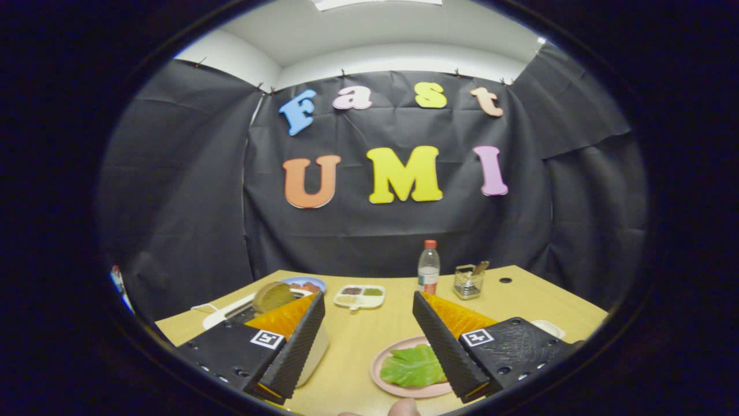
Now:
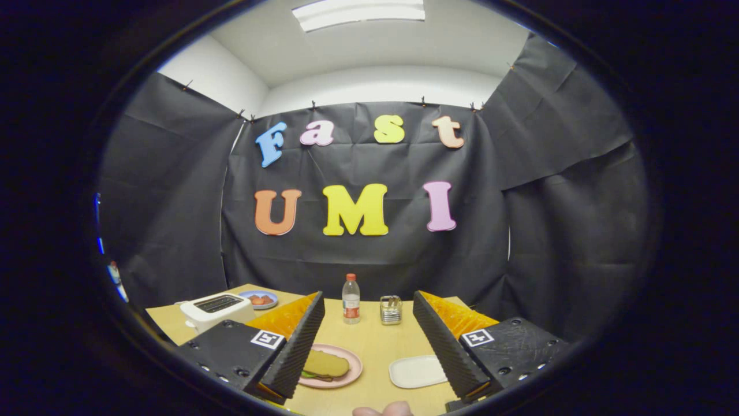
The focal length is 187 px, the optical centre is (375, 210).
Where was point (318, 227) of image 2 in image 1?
[364, 195]
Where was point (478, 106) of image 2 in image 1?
[508, 82]
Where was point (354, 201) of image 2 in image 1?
[404, 164]
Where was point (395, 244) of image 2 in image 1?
[451, 210]
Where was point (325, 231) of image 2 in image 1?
[372, 199]
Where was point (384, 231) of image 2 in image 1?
[439, 196]
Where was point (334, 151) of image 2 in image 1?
[375, 114]
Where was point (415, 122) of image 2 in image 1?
[454, 90]
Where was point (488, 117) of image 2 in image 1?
[520, 92]
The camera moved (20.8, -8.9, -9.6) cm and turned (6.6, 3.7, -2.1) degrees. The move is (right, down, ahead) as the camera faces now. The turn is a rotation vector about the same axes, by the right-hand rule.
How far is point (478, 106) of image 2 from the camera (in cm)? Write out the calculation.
Same point in image 1: (508, 82)
Lens distortion: too large to triangulate
Depth by eye ≈ 105.2 cm
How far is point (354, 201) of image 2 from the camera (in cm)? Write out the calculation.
Same point in image 1: (404, 164)
Lens distortion: too large to triangulate
Depth by eye ≈ 102.7 cm
